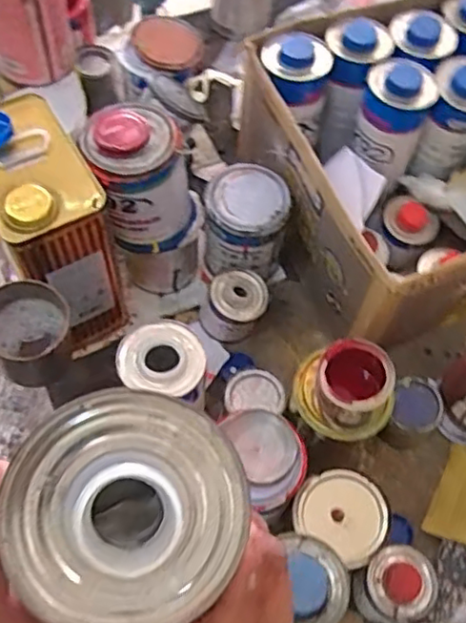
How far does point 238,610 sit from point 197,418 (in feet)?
0.206

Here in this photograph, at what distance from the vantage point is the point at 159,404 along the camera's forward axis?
194mm

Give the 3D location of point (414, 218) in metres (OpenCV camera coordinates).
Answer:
(0.241, -0.124, 0.844)

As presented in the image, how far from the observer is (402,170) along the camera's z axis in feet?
2.876

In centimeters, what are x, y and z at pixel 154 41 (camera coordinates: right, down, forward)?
(-10.7, -36.9, 89.3)

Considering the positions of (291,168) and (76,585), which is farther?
(291,168)

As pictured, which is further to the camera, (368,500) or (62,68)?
(62,68)

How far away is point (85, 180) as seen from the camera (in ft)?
2.099

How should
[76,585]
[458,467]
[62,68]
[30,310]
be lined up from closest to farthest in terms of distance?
[76,585] < [30,310] < [458,467] < [62,68]

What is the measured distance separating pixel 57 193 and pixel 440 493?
54.4cm

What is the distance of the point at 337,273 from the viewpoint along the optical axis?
2.457 ft

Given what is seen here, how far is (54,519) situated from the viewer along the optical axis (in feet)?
0.600

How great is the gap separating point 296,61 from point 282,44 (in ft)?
0.113

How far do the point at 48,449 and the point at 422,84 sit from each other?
0.741 metres

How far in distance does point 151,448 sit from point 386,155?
2.358 ft

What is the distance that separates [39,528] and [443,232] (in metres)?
0.775

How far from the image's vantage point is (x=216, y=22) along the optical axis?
113.9cm

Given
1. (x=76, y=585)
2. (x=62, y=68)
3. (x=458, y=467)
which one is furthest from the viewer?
(x=62, y=68)

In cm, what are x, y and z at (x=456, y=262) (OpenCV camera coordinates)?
(23.3, -5.0, 65.5)

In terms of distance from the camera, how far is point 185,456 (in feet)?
0.636

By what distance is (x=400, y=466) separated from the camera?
2.537 feet

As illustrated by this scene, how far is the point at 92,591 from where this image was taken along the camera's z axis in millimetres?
181

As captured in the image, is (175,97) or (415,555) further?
(175,97)
